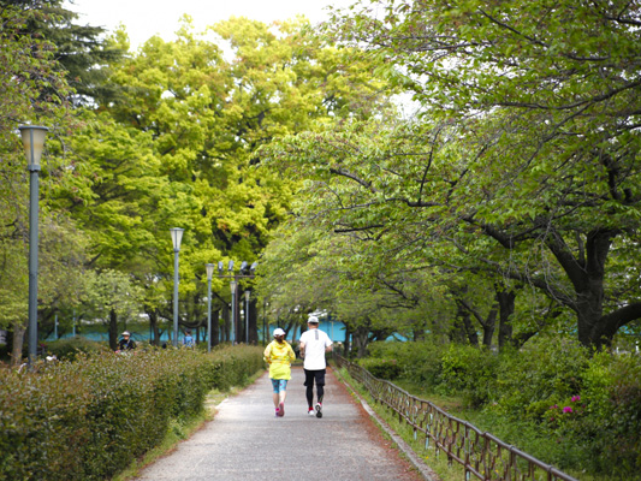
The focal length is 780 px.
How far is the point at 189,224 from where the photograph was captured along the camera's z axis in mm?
34532

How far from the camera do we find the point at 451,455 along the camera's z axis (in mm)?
8711

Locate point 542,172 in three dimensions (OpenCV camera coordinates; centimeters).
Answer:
(253, -77, 887)

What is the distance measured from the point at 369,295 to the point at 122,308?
18842mm

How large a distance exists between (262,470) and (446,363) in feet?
28.6

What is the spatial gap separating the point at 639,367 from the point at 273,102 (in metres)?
31.8

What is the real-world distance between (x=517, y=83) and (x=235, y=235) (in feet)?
105

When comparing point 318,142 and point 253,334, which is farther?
point 253,334

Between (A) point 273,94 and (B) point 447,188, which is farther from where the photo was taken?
(A) point 273,94

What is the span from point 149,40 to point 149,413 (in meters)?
32.0

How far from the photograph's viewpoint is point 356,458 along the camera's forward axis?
9.65m

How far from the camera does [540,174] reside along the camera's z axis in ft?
29.9

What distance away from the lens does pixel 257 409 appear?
16.4 metres

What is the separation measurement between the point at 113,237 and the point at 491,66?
1017 inches

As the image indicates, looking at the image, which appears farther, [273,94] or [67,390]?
[273,94]

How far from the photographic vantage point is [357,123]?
13.4 meters

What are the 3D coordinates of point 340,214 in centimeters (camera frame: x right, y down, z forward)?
(34, -43, 1305)

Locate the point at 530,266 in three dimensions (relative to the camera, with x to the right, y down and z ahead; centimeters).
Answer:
(424, 52, 1573)

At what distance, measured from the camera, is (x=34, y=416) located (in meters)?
5.44

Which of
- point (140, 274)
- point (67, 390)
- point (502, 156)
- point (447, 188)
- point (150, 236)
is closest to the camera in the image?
point (67, 390)

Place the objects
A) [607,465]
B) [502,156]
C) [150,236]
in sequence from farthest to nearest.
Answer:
[150,236]
[502,156]
[607,465]

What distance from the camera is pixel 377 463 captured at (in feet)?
30.6

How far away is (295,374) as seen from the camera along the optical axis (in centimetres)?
3901
